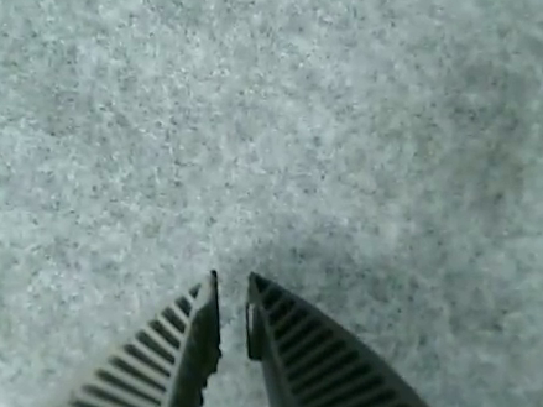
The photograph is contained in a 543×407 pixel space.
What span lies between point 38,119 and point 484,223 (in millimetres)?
120

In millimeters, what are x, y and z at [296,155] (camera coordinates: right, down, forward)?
(7, -13, 147)

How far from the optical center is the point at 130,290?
142mm

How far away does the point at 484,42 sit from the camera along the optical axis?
0.15 meters

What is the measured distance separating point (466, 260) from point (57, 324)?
0.11m

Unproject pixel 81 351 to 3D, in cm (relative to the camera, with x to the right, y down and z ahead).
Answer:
(-4.9, 3.8, 14.3)

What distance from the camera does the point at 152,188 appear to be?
147mm

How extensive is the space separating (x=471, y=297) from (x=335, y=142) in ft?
0.18

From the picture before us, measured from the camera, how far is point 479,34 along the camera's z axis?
0.15m

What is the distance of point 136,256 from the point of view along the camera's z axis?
14.6cm

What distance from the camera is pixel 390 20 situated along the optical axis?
5.99 inches

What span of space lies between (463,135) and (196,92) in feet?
0.24

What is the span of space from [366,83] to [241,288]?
6.4 cm

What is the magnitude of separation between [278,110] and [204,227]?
36 millimetres

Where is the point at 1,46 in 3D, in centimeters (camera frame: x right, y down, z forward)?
(-7.1, -4.1, 15.0)

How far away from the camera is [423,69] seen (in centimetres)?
15.1

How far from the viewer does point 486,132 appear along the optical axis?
0.15m

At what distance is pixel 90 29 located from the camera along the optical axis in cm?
15.0
